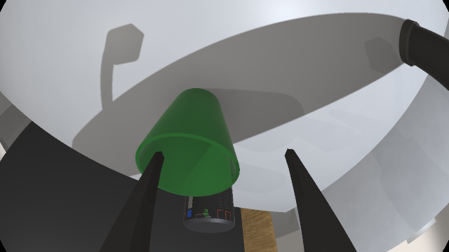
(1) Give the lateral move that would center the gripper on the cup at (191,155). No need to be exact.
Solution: 4 centimeters to the left
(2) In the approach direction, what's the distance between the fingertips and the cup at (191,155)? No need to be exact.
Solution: 4 centimeters
